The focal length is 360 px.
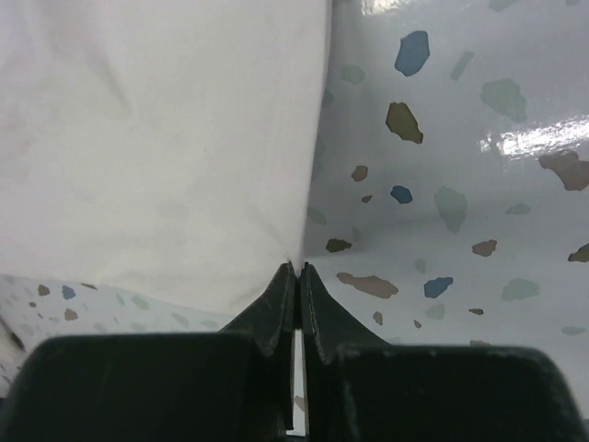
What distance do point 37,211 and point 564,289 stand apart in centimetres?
32.6

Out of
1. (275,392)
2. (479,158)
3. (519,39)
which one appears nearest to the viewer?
(275,392)

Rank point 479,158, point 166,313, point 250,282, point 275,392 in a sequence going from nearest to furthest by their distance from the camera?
point 275,392, point 479,158, point 250,282, point 166,313

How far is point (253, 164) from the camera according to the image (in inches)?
7.04

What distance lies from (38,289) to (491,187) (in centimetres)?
35.2

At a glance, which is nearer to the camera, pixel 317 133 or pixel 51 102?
pixel 317 133

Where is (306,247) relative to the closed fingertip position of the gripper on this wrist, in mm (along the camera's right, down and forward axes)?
(4, -7, 40)

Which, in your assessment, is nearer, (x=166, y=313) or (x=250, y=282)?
(x=250, y=282)

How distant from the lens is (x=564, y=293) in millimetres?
152

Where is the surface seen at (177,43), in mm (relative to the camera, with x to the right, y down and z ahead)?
(-58, -85, 167)

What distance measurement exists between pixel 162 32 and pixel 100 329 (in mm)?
242

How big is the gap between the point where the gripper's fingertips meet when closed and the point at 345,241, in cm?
4.0

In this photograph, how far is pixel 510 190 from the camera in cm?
14.3

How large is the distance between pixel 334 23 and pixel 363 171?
61 mm

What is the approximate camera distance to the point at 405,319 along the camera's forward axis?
18.7cm

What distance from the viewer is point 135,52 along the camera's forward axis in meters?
0.18

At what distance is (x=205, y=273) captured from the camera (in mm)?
222

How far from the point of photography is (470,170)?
14.5 cm

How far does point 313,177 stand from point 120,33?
11.9 cm

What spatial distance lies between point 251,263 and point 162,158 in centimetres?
7.6

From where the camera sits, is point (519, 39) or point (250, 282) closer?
point (519, 39)

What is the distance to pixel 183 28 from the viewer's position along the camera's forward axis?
0.536 ft

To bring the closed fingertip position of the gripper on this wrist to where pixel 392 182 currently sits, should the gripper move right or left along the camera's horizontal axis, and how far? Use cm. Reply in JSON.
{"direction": "right", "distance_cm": 4.1}

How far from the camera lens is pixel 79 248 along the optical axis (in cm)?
26.1

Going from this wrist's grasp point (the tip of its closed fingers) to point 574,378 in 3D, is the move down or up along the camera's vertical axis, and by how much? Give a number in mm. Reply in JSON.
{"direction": "down", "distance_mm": 52}

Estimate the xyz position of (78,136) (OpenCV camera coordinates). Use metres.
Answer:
(-0.134, -0.054, 0.215)

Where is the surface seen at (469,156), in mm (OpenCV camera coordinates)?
(67, -28, 143)
